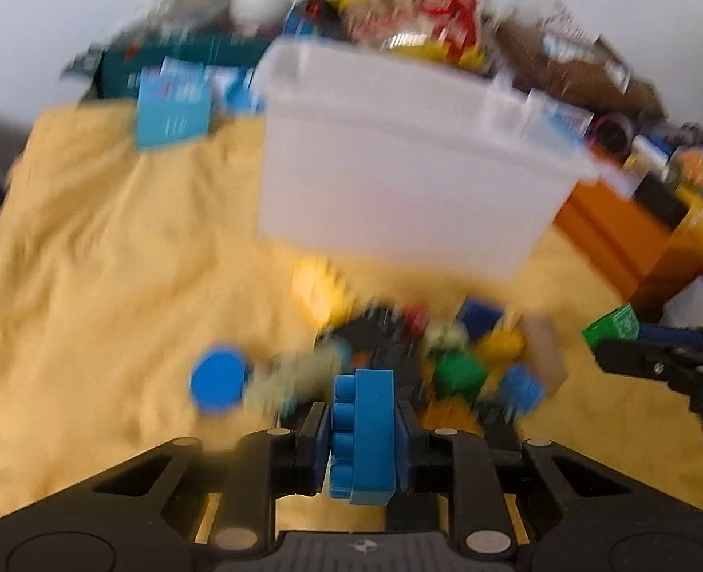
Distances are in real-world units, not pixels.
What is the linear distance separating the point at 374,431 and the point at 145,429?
148 millimetres

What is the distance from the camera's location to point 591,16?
671 millimetres

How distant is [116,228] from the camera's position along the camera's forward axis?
31.6cm

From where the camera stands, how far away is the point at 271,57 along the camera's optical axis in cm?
30.3

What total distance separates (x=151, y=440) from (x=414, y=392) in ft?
0.499

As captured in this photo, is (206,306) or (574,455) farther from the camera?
(206,306)

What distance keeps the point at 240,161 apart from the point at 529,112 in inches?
12.31

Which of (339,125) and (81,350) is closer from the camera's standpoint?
(81,350)

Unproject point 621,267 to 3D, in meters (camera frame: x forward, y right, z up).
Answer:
(0.417, 0.307, 0.026)

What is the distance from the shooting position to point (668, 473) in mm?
254

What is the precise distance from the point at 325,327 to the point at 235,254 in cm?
9.3

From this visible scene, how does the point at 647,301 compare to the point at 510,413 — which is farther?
the point at 647,301

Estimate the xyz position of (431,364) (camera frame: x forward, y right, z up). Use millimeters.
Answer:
(281, 54, -53)

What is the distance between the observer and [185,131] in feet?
1.403

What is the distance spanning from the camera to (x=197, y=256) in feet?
0.986

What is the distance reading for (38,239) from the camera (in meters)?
0.270

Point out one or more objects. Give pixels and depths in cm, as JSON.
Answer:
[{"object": "blue studded brick", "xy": [366, 441], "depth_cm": 13.1}, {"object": "yellow cloth", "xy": [75, 282], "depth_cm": 26.5}, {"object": "translucent white bin", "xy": [407, 167], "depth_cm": 29.6}, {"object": "blue round lid", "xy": [218, 379], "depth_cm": 23.2}]

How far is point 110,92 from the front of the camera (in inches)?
19.54
